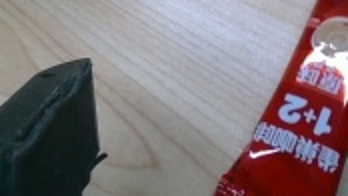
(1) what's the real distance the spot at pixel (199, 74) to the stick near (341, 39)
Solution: roughly 4.1 cm
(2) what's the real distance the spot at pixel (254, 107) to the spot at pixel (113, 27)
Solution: roughly 5.1 cm
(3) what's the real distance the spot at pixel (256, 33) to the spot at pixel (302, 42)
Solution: roughly 1.7 cm
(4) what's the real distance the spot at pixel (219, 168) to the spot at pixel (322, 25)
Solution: roughly 4.8 cm
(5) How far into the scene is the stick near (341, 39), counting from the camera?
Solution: roughly 11.2 cm
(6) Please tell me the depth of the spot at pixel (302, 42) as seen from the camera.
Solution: roughly 11.5 cm
